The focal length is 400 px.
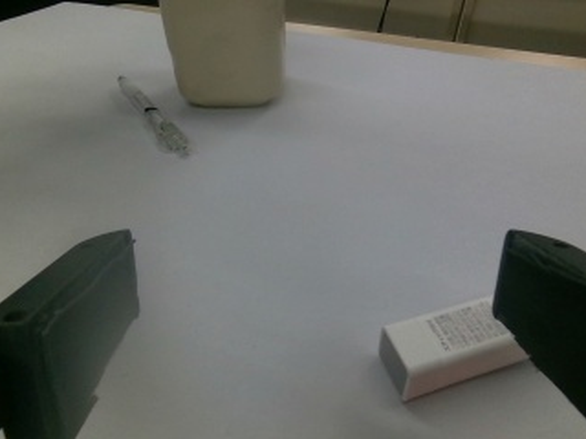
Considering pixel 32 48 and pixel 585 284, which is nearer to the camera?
pixel 585 284

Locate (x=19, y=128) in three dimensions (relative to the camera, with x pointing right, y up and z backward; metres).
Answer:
(-0.204, 0.068, -0.288)

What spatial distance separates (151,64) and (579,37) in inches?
56.69

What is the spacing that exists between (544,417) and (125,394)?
14.2 centimetres

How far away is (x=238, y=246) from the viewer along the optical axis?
7.62 inches

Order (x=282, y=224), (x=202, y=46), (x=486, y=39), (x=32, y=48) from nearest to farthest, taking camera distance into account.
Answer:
(x=282, y=224)
(x=202, y=46)
(x=32, y=48)
(x=486, y=39)

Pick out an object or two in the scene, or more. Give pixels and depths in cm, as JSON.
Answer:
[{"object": "cup", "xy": [226, 55], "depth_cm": 27.4}, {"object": "eraser", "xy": [449, 344], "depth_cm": 13.0}, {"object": "pen", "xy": [152, 114], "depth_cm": 28.8}]

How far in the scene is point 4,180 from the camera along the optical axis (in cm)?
23.8

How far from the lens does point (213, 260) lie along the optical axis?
18.7 cm

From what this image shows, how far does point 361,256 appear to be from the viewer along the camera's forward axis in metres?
0.188

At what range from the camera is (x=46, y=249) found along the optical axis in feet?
0.631

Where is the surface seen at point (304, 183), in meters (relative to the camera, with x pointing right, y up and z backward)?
(0.007, 0.021, -0.232)

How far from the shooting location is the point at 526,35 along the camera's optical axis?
132.0 cm

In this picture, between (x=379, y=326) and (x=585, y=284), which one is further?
(x=379, y=326)

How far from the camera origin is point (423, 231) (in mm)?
201

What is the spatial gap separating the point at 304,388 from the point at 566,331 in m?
0.090

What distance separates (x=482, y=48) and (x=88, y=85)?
0.422 metres

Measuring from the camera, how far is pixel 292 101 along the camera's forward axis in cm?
31.4
